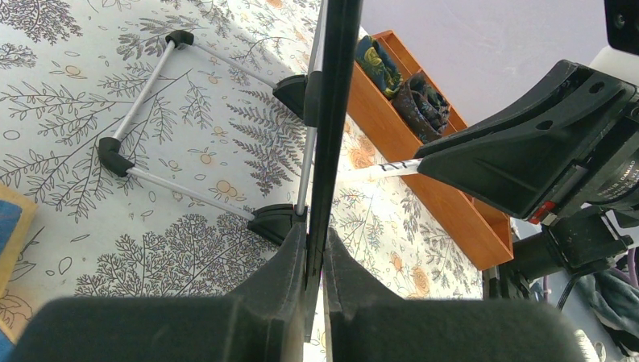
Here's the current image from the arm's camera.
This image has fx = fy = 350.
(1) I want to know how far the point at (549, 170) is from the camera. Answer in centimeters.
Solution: about 22.6 centimeters
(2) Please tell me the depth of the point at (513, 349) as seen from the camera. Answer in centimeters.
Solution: about 3.1 centimeters
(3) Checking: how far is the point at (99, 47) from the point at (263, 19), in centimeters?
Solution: about 23.5 centimeters
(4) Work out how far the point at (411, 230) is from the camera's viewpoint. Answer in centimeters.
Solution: about 41.1 centimeters
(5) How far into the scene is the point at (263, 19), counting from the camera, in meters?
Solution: about 0.439 meters
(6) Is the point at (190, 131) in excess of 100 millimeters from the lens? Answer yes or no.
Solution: yes
